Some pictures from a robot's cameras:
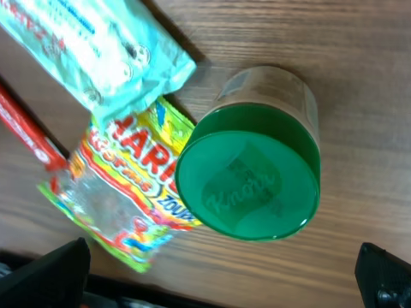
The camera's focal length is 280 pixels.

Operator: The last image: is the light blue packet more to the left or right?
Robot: left
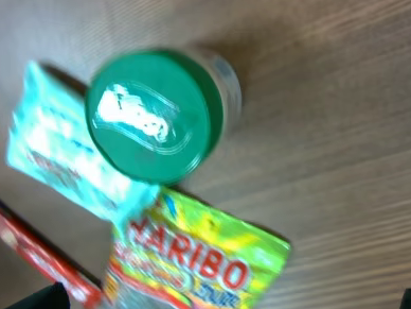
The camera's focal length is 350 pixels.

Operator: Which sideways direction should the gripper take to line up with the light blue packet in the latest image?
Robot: left
